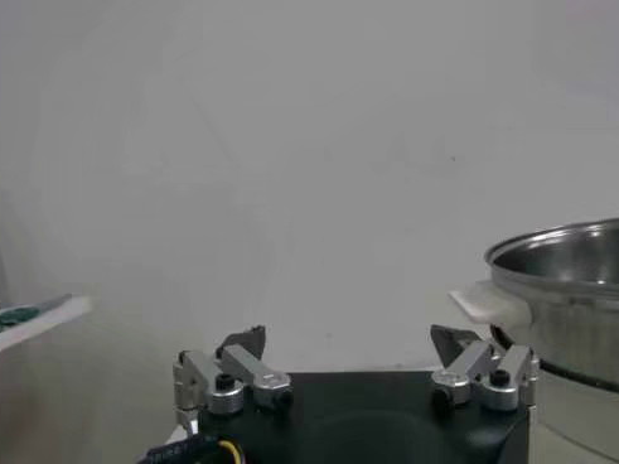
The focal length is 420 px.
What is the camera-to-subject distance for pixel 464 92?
62.4 cm

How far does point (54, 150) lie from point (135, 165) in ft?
0.465

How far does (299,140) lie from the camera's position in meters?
0.660

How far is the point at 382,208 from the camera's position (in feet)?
2.156

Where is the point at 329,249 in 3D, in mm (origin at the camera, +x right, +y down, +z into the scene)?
(34, 28, 673)

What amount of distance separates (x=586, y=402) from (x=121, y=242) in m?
0.676

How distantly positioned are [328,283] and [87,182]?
1.428 ft

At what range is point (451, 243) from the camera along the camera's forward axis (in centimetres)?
65.1

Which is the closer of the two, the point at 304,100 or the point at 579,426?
the point at 579,426

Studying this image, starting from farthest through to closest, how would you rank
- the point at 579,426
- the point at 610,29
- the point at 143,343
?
the point at 143,343 → the point at 610,29 → the point at 579,426

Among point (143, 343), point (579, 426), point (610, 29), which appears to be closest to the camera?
point (579, 426)

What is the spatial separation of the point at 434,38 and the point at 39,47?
0.633 meters

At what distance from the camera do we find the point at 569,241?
1.489ft

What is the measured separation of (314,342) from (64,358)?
446mm

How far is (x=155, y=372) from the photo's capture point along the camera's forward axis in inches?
28.71

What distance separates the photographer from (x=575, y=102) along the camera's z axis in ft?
1.989

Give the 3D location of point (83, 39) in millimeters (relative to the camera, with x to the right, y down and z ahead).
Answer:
(-363, -310, 682)

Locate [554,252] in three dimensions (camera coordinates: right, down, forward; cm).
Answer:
(27.4, 2.3, 44.9)

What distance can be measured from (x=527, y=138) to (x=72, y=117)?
0.731m

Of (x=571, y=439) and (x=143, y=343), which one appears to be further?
(x=143, y=343)

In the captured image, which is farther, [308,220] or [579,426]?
[308,220]

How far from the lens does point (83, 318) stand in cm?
73.2

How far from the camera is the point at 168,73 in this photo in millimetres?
672
